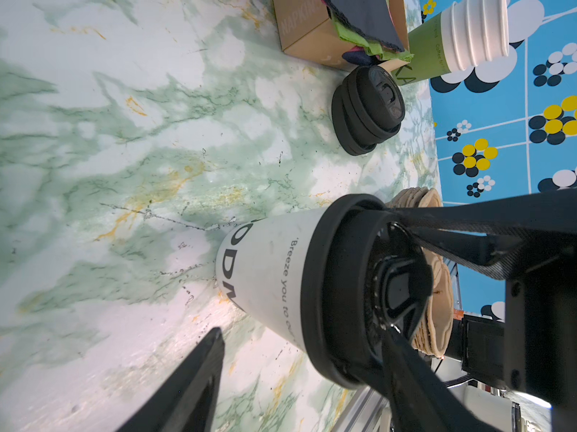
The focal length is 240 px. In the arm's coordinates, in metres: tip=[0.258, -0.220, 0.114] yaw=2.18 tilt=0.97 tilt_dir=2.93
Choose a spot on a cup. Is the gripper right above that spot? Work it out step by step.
Cup: at (463, 38)
Spot straight below the gripper: (296, 338)
Error right in the picture ~ 0.291 m
Error up in the picture ~ 0.280 m
Picture right, in the arm's axes = (cos(yaw), sin(yaw)) = (cos(2.18), sin(2.18)) = (-0.572, 0.820)
Picture up, in the arm's axes = (-sin(yaw), cos(yaw)) = (-0.820, -0.572)
Move = error right * picture right + error up * picture up = 0.291 * (-0.572, 0.820) + 0.280 * (-0.820, -0.572) = (-0.396, 0.078) m
New position = tip + move = (0.258, -0.220) + (-0.396, 0.078) = (-0.138, -0.142) m
Length of the move = sqrt((-0.396)**2 + 0.078**2) = 0.404 m
Lined up (within 0.02 m)? 0.404 >= 0.02, so no
